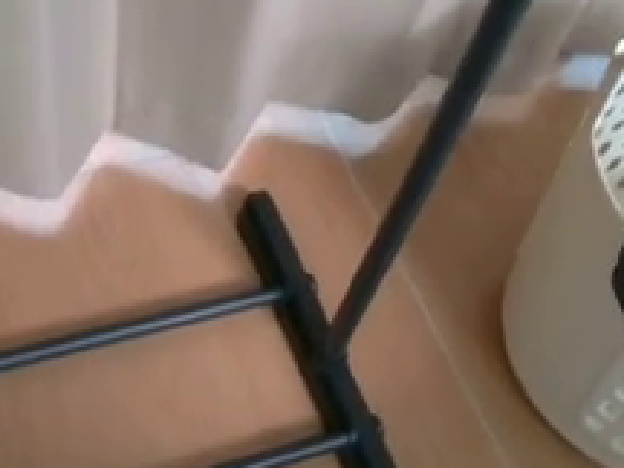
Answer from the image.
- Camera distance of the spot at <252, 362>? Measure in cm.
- 93.6 centimeters
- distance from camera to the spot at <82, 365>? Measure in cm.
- 89.3 centimeters
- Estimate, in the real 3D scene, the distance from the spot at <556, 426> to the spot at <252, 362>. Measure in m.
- 0.302 meters
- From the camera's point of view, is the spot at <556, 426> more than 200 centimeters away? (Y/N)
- N
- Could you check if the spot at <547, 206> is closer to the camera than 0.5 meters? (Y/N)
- N
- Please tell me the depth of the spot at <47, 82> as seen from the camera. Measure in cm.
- 81.6 centimeters
